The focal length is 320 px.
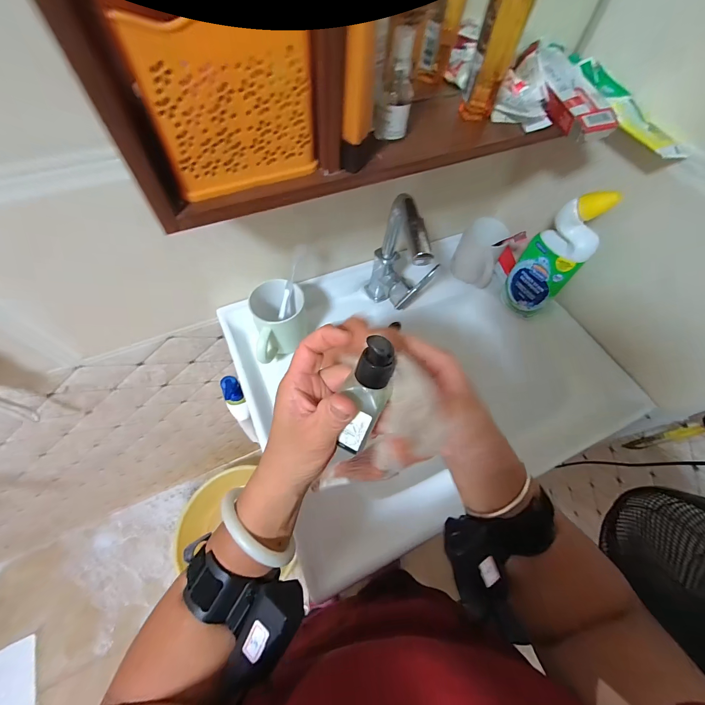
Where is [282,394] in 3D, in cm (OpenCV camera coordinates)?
(-5.0, 3.0, 22.7)

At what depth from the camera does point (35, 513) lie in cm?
97.9

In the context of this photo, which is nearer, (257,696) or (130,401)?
(257,696)

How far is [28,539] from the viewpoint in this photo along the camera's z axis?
3.652ft

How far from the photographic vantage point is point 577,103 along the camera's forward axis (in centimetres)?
35.9

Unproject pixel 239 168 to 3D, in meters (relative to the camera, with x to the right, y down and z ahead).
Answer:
(-0.101, -0.165, 0.282)

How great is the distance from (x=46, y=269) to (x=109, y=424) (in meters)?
0.42

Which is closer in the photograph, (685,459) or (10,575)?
(685,459)

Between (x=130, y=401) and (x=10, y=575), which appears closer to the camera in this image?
(x=130, y=401)

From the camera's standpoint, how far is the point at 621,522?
0.53m

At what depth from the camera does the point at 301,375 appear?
0.23m

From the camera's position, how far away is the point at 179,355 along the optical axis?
61.4 cm

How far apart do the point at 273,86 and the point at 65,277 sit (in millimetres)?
413

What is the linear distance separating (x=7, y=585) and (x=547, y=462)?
199.6 centimetres

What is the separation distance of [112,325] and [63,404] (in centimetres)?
20.5

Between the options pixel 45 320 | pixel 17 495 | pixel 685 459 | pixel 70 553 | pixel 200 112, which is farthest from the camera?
pixel 70 553

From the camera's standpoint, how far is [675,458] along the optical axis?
24.77 inches

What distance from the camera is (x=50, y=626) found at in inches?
42.27

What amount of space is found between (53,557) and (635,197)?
2026 millimetres

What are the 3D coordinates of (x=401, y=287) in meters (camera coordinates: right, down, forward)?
(0.084, -0.110, 0.536)

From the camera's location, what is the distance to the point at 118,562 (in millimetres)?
1179

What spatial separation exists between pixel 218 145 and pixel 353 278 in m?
0.38

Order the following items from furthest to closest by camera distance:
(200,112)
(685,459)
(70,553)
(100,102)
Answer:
1. (70,553)
2. (685,459)
3. (200,112)
4. (100,102)
